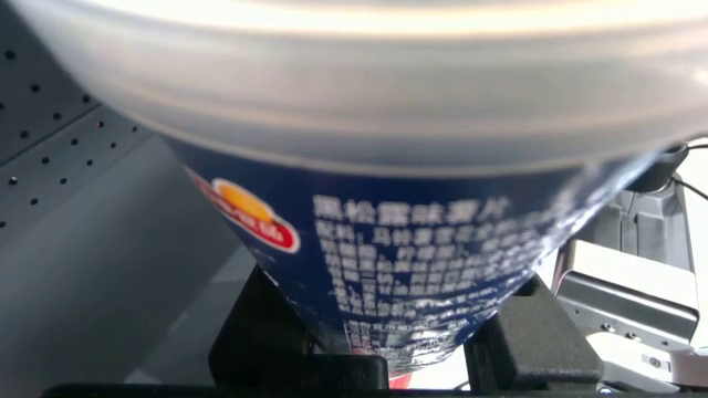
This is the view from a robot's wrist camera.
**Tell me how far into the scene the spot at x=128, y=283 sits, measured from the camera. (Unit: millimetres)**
263 mm.

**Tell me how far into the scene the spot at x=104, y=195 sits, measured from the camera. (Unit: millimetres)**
308 mm.

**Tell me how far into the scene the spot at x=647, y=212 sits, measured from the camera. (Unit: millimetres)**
487 mm.

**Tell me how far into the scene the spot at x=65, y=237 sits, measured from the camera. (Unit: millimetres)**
279 mm.

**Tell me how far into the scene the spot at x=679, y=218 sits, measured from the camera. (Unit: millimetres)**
485 mm.

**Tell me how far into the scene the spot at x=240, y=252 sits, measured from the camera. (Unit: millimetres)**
295 mm.

